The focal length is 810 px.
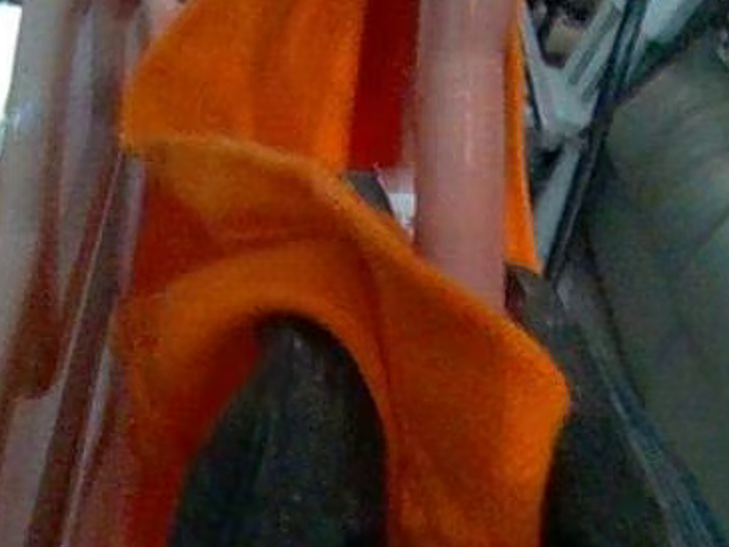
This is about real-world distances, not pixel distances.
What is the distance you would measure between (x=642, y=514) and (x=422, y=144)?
0.037 m

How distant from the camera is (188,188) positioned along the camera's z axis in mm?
86

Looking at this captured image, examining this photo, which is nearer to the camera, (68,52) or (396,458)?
(396,458)

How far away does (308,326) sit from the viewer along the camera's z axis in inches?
2.61

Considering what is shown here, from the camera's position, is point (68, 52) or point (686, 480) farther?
point (68, 52)

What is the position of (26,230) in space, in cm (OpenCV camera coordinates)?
(-4.7, -0.6, 10.9)

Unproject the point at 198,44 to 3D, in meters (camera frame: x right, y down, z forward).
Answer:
(-0.022, -0.030, 0.103)

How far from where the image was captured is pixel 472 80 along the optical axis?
0.075 meters

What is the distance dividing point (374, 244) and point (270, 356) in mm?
12

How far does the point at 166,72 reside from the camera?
0.102m

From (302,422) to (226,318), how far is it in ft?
0.056

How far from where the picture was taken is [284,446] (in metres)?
0.059

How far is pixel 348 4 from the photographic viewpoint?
105mm

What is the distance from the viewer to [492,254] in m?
0.071

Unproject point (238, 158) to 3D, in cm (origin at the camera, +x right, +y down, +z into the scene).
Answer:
(-1.2, -1.1, 7.9)

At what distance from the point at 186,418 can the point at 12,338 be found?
35 millimetres

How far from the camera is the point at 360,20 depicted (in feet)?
0.349

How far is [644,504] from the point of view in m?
0.058

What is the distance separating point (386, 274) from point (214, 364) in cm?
2.2
